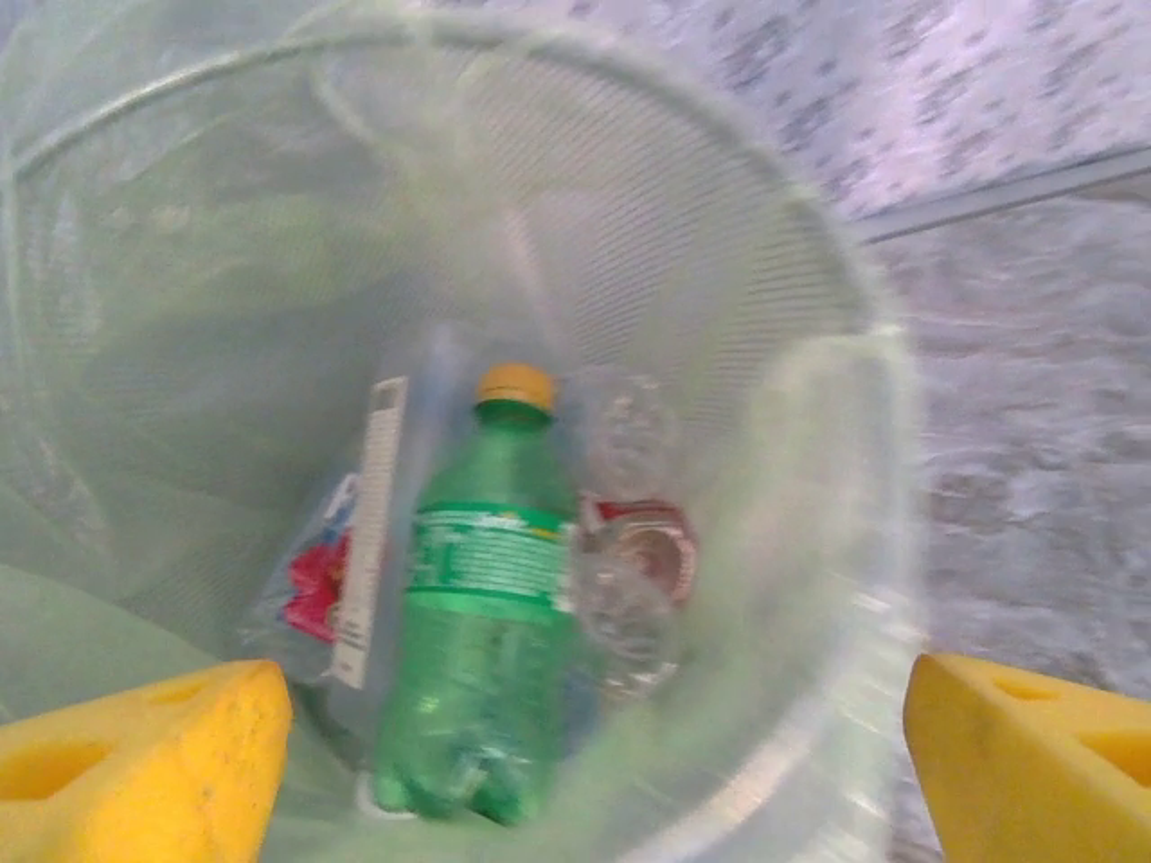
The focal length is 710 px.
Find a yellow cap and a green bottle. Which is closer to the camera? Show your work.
Yellow cap: pixel (513, 382), depth ≈ 28.3 cm
Green bottle: pixel (473, 711), depth ≈ 22.1 cm
Depths: 22.1 < 28.3
Closer to the camera: green bottle
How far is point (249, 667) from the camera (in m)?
0.086
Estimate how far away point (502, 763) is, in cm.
21.7
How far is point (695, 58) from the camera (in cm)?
41.4
